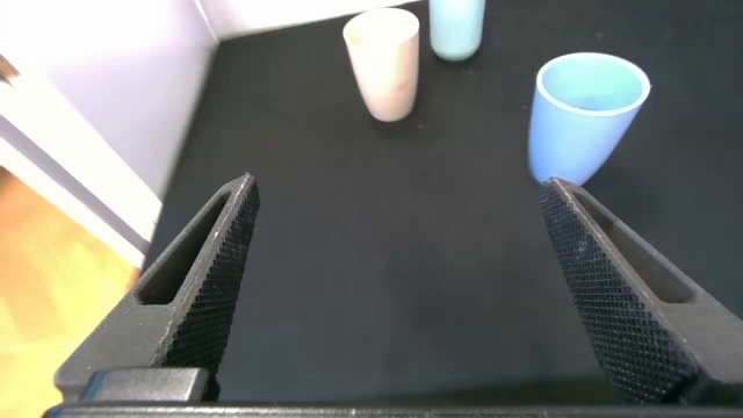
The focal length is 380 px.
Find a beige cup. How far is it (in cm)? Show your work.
Pixel: (384, 62)
Opposite edges: (352, 65), (418, 65)
Span in pixels = 418 - 352 = 66 px
Actual span ≈ 7.3 cm
Distance from the camera = focal length × actual span / span in pixels = 380 × 7.3 / 66 = 42.0 cm
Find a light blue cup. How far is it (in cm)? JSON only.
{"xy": [586, 114], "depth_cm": 27.3}
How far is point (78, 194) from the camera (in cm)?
37.8
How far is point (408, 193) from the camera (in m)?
0.379
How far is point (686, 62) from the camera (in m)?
0.421
